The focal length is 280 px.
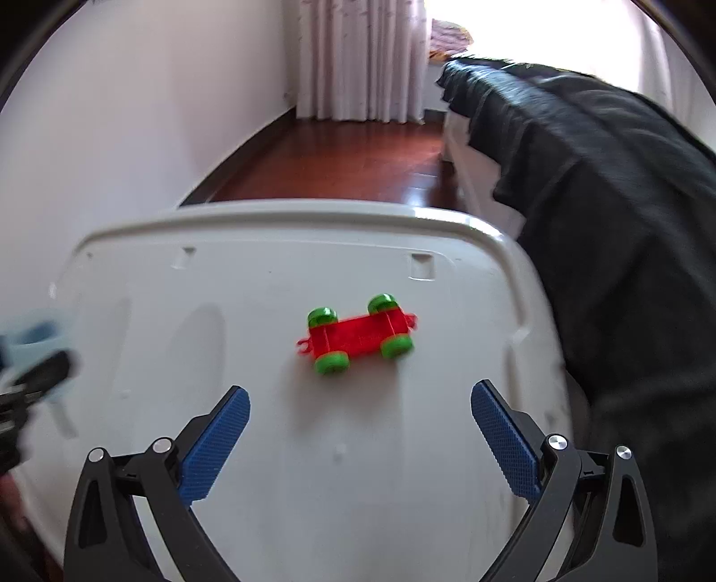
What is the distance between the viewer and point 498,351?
174 millimetres

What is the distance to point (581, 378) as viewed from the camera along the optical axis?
159 mm

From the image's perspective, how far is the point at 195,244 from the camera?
0.787ft

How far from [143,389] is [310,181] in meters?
1.026

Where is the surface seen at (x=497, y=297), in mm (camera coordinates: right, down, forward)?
(110, -11, 201)

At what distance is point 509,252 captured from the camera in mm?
218

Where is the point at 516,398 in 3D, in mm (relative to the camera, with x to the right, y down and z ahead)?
(101, 56, 151)

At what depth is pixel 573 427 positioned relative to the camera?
0.137 m

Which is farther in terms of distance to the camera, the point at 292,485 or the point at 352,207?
the point at 352,207

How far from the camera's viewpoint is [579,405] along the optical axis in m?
0.149

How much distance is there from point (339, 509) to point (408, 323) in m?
0.117

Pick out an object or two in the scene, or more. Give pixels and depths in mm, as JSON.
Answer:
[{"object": "white lid", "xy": [179, 314], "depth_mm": 194}]

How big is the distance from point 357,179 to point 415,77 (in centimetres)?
93.6

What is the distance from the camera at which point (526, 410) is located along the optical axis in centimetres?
14.3

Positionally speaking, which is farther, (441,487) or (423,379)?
(423,379)

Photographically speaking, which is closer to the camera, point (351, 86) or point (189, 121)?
point (189, 121)

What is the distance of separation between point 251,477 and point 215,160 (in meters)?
1.189

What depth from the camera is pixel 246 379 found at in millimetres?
166
